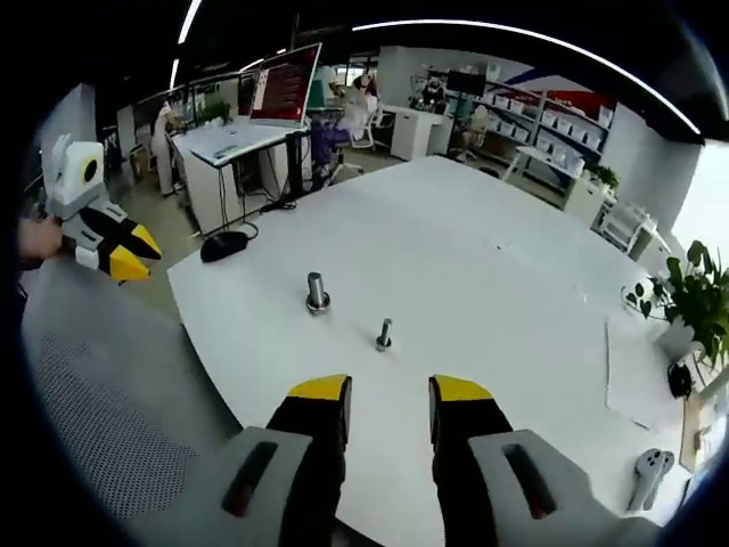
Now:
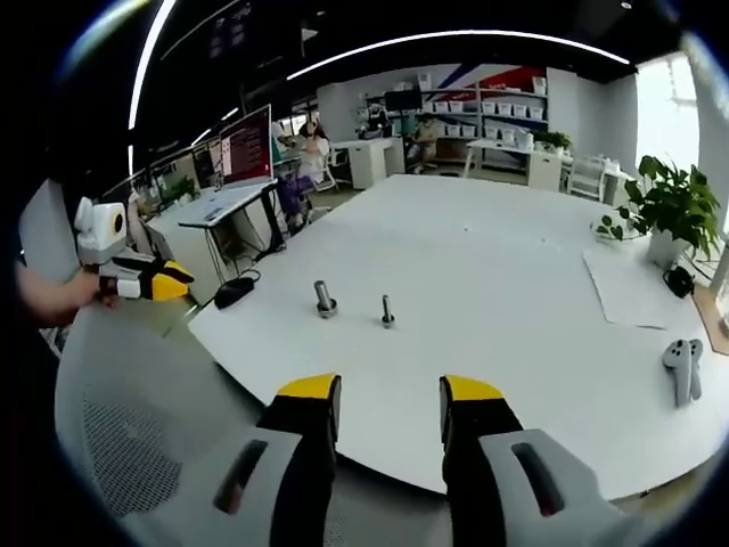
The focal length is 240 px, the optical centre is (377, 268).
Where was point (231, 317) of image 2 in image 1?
[214, 276]
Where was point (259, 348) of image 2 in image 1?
[231, 326]
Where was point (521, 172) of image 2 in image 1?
[559, 192]
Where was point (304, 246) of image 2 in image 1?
[317, 211]
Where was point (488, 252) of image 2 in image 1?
[516, 285]
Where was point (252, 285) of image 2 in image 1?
[245, 243]
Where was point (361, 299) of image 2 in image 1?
[361, 301]
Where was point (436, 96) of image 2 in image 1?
[500, 90]
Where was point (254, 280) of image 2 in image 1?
[249, 238]
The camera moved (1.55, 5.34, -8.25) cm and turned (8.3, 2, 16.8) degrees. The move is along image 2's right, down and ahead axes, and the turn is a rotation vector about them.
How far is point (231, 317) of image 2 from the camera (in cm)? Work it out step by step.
Same point in image 1: (214, 276)
Lens distortion: too large to triangulate
Depth ≈ 43.3 cm
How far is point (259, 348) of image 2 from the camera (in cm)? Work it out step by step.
Same point in image 1: (231, 326)
Lens distortion: too large to triangulate
Depth ≈ 36.1 cm
